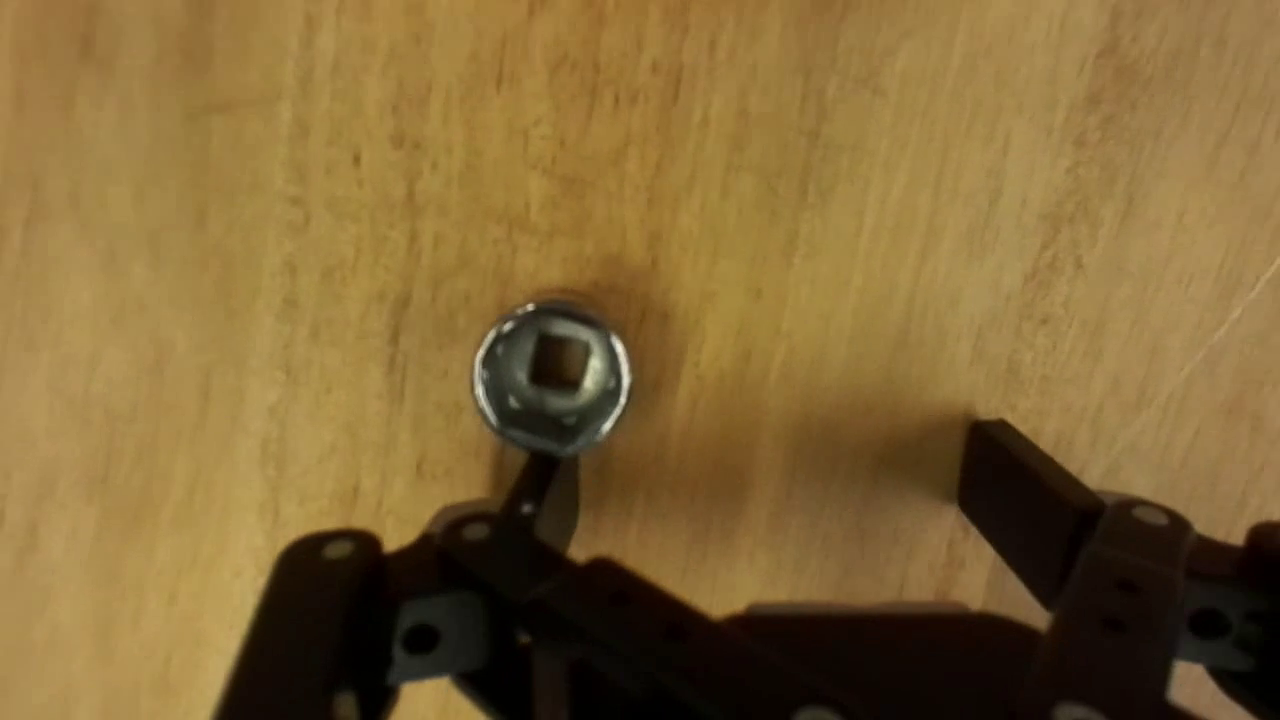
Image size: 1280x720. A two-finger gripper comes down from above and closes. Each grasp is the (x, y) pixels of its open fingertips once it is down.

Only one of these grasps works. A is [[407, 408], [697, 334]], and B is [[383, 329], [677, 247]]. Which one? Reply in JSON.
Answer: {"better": "A", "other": "slips"}

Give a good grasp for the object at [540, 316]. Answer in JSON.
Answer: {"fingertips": [[431, 318], [674, 423]]}

